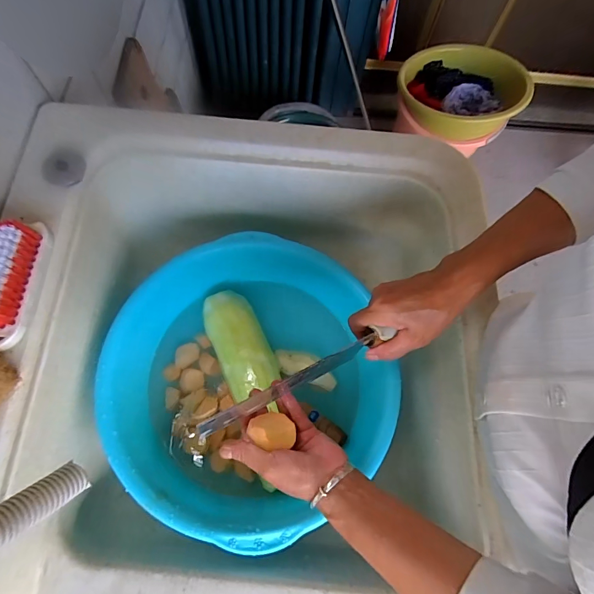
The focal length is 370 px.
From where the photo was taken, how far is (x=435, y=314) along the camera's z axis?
0.335 m

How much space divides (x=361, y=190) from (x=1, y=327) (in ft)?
1.464

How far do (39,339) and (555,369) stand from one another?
0.457 meters

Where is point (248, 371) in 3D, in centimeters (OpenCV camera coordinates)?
(-6.6, 10.1, 50.2)

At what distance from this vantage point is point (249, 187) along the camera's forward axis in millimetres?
521

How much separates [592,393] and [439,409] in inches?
9.57

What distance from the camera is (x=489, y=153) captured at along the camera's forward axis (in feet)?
4.923

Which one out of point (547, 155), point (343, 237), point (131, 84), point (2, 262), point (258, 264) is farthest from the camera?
point (547, 155)

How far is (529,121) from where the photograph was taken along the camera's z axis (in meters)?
1.514

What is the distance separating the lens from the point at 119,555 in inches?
15.91

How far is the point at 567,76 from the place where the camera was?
4.628ft

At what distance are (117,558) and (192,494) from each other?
0.095 metres

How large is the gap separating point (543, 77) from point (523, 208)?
58.00 inches

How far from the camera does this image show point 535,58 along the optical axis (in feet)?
4.325

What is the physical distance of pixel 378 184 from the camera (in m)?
0.497

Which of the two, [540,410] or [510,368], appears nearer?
[540,410]

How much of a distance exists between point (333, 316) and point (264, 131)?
0.913 ft

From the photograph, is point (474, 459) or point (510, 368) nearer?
point (510, 368)

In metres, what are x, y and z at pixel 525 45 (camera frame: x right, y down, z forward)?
(0.779, -0.858, 1.251)

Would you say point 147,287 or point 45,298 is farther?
point 147,287

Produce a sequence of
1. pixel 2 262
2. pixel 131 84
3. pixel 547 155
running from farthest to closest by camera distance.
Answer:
pixel 547 155, pixel 131 84, pixel 2 262

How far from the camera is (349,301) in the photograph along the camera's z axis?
1.711 feet

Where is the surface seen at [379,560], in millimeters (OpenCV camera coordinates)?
(67, 214, 298)
